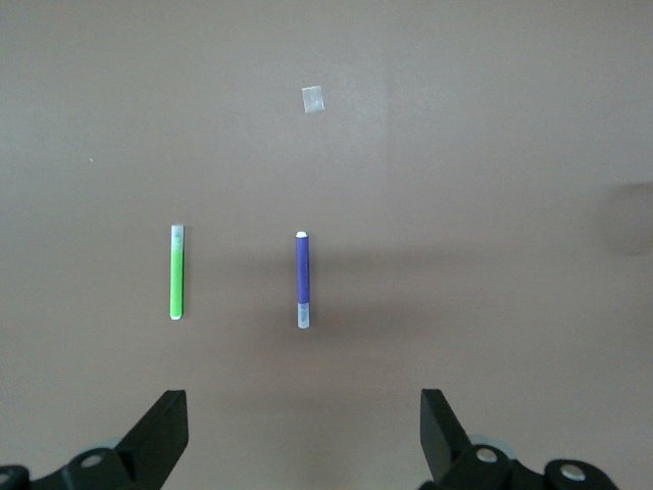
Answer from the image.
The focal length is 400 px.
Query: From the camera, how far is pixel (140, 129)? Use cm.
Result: 53.4 centimetres
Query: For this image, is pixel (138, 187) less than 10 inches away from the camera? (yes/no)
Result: no
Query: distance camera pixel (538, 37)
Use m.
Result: 0.495 metres
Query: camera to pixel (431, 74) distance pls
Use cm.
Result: 51.0 centimetres
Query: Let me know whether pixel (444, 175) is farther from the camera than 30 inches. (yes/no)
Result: no
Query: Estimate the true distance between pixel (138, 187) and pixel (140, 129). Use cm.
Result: 7.9 centimetres
